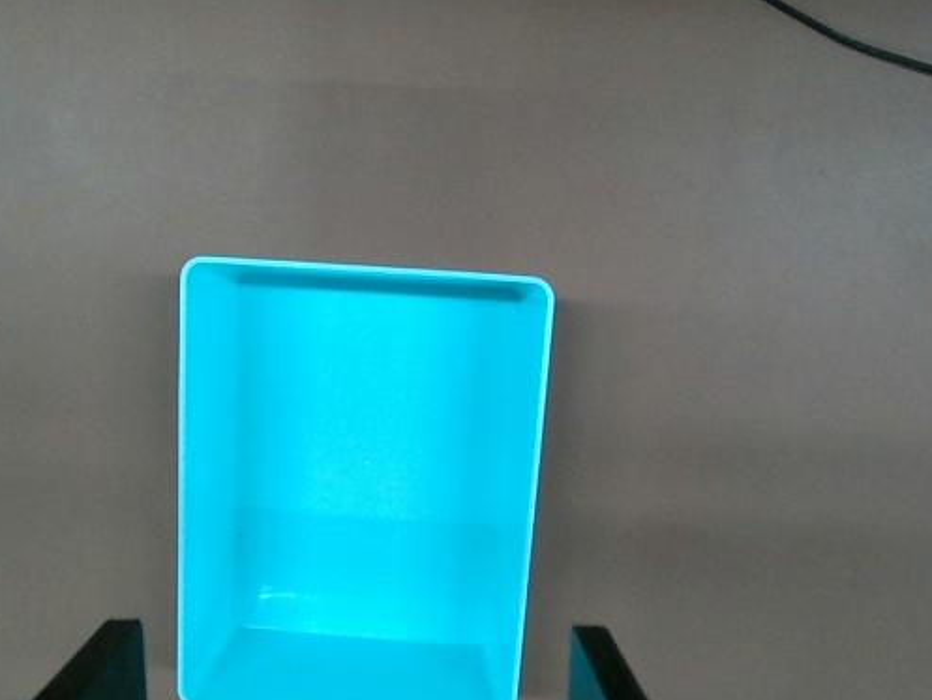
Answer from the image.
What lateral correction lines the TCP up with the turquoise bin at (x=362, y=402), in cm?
Left: 2.4 cm.
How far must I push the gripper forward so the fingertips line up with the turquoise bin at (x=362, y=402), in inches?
Approximately 16.1 in.
